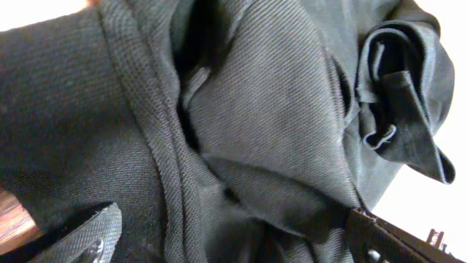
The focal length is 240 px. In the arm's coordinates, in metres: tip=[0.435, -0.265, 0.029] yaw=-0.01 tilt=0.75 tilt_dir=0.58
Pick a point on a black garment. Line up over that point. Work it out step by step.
Black garment: at (231, 115)
Going straight down, the gripper lands at: (207, 202)
Gap right in the image ~ -0.002 m
Gap up in the image ~ 0.040 m
Image right, in the arm's axes = (cos(yaw), sin(yaw)) = (cos(-0.01), sin(-0.01)) = (1.000, -0.010)
Image up, in the arm's axes = (-sin(yaw), cos(yaw)) = (0.010, 1.000)
Move = gap right * image right + gap up * image up = -0.002 * (1.000, -0.010) + 0.040 * (0.010, 1.000) = (-0.002, 0.040) m
New position = tip + move = (0.435, -0.265) + (-0.002, 0.040) = (0.433, -0.225) m
Length of the move = sqrt((-0.002)**2 + 0.040**2) = 0.040 m
Already lined up (within 0.02 m)? 0.040 >= 0.02, so no
